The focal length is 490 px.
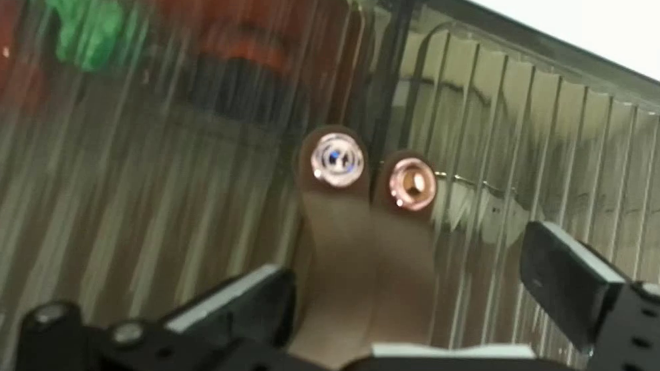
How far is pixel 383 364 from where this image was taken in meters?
0.085

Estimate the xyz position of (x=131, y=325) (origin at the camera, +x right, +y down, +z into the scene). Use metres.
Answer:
(-0.041, 0.029, 0.100)

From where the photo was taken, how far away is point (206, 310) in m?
0.106

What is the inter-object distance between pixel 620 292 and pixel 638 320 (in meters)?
0.021

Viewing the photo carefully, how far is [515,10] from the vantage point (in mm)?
174

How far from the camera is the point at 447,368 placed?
3.71 inches

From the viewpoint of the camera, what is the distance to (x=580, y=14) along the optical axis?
0.593 ft

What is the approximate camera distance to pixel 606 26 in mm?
185

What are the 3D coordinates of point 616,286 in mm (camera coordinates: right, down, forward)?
(71, 25, 127)

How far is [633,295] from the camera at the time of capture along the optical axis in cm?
12.0

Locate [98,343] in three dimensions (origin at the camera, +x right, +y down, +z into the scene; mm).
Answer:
(-46, 31, 94)

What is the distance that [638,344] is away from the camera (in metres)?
0.095

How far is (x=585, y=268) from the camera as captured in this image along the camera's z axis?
13.3 cm
